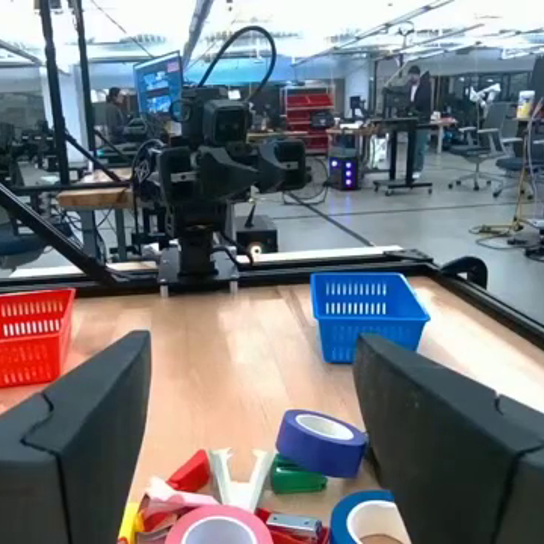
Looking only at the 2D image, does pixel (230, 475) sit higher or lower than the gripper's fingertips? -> lower
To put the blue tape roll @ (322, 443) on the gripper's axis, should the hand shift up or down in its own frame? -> down
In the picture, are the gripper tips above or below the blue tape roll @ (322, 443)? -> above
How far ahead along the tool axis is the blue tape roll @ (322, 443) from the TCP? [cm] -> 17.8
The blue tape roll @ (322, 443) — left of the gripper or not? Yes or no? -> no
